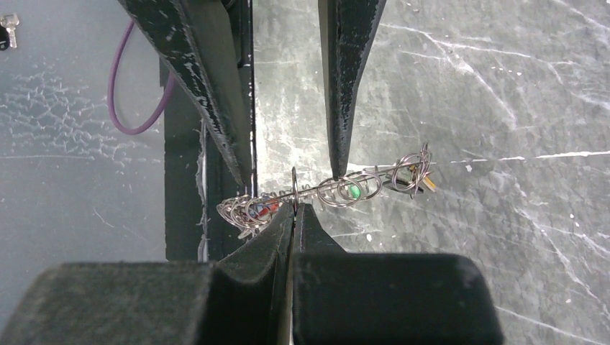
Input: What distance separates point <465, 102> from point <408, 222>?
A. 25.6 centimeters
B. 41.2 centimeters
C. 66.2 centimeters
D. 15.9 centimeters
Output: D
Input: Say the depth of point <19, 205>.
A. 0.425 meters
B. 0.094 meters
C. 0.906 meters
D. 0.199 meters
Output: A
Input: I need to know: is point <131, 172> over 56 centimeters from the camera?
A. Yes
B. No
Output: B
